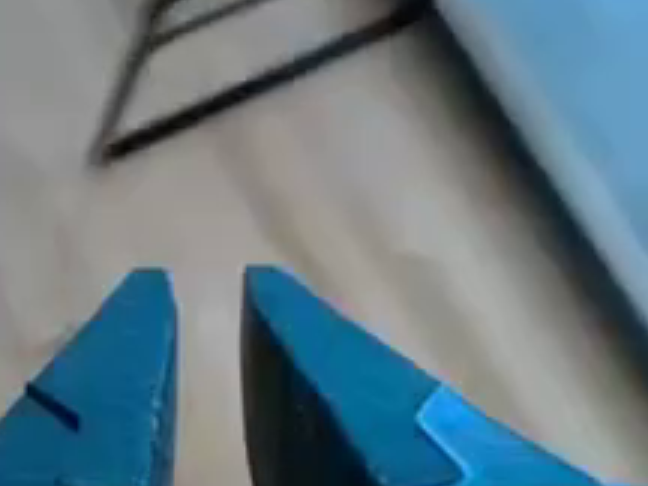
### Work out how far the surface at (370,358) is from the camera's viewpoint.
85 millimeters

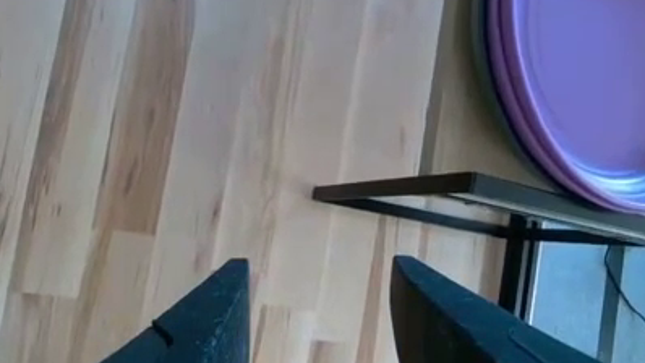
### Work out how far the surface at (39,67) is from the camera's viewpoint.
333 millimeters

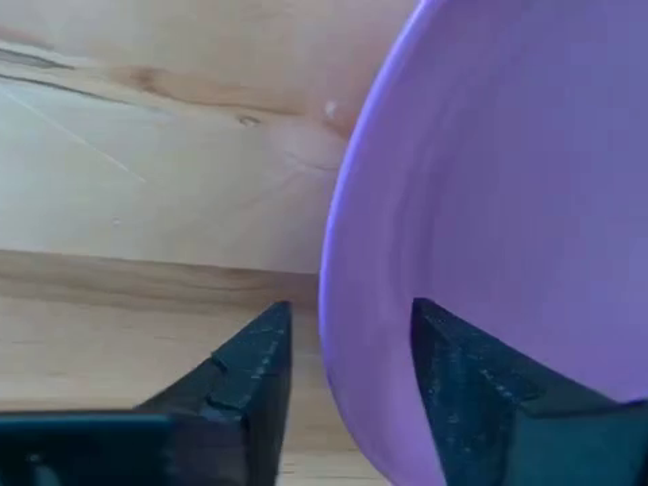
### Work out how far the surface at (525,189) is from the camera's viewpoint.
118 millimeters

